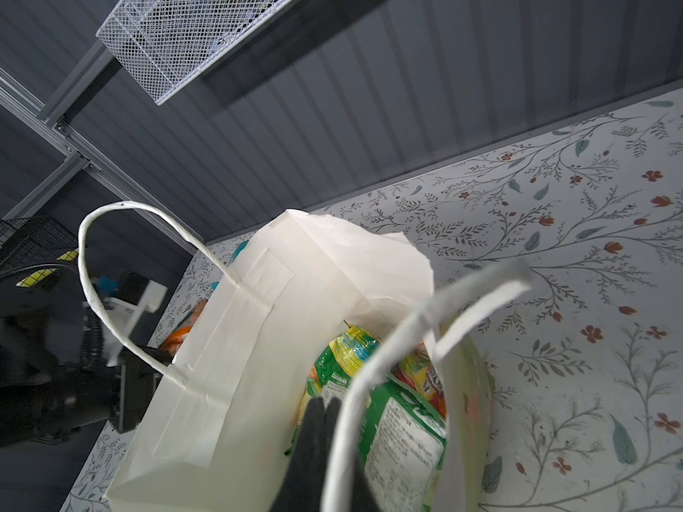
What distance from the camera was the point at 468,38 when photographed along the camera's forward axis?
43.6cm

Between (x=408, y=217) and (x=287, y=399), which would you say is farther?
(x=408, y=217)

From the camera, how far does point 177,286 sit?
32.99 inches

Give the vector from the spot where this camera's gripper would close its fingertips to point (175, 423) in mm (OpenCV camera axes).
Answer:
(-116, 67, 112)

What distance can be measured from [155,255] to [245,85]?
56.4cm

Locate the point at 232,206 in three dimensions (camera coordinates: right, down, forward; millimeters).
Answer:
(-314, -134, 802)

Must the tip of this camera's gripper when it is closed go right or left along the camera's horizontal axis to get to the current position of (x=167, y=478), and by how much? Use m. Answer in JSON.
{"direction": "left", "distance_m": 0.114}

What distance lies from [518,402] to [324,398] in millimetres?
202

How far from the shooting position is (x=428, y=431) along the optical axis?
0.681ft

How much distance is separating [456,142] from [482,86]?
100 mm

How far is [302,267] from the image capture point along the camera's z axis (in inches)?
10.33

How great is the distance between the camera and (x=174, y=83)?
1.344 feet

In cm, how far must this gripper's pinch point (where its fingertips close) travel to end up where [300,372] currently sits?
20.6

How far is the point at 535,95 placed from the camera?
0.49 metres

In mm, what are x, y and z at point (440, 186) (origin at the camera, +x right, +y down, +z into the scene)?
(180, -121, 537)

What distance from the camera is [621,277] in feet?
1.08

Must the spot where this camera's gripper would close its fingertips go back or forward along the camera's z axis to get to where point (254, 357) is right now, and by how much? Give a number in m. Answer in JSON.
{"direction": "forward", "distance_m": 0.156}

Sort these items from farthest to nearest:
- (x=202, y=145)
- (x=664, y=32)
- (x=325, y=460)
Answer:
1. (x=202, y=145)
2. (x=664, y=32)
3. (x=325, y=460)

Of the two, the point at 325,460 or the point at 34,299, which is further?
the point at 34,299

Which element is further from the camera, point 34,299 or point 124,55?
point 124,55

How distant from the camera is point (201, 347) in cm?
21.9

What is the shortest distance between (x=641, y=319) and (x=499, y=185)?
0.791 ft

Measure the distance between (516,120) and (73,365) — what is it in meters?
0.70

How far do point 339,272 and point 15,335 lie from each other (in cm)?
26.0

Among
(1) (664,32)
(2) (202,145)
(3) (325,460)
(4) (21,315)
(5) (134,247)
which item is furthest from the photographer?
(5) (134,247)

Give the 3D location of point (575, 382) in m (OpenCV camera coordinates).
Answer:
(0.229, 0.116, 0.299)

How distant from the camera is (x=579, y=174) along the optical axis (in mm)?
417
